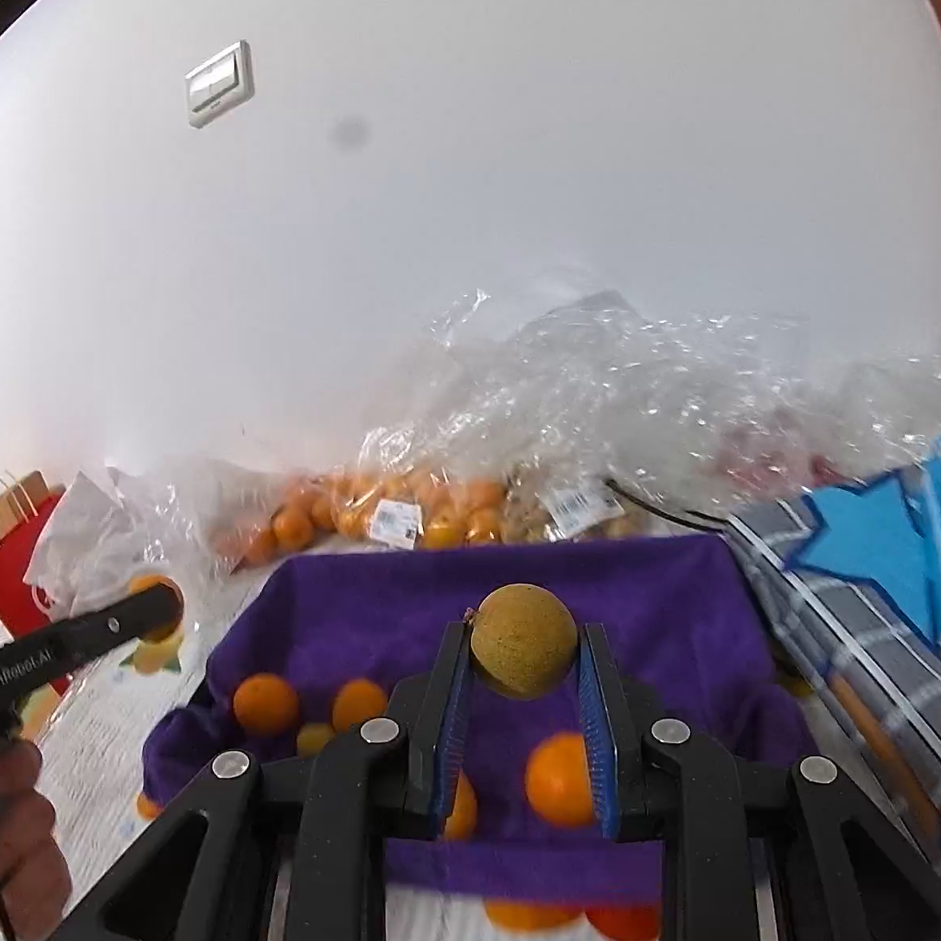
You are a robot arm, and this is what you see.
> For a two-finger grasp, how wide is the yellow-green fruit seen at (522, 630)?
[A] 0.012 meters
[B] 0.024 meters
[B] 0.024 meters
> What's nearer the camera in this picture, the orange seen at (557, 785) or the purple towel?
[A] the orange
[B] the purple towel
[A] the orange
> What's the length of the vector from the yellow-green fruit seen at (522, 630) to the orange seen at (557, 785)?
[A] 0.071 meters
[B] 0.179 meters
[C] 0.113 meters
[C] 0.113 meters
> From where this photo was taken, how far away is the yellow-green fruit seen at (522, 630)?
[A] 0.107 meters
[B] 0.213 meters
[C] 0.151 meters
[A] 0.107 meters
